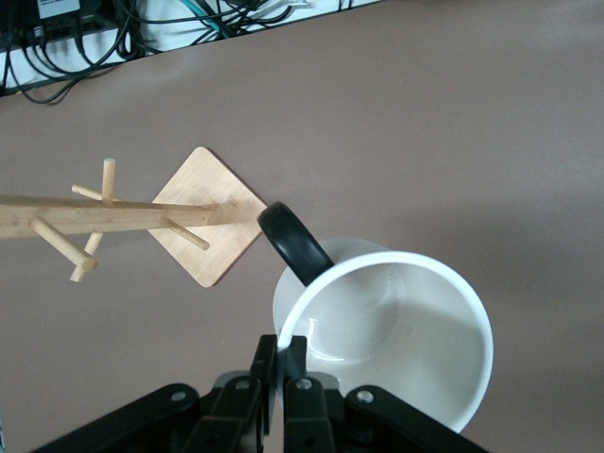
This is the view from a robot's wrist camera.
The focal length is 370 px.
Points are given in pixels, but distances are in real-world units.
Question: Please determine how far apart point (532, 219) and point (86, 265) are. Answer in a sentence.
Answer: It's about 0.511 metres.

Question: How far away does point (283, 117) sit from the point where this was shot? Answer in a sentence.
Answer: It's about 0.538 metres away.

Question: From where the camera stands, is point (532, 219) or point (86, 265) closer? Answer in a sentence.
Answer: Point (86, 265) sits closer.

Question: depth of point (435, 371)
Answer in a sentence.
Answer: I'd estimate 0.183 metres.

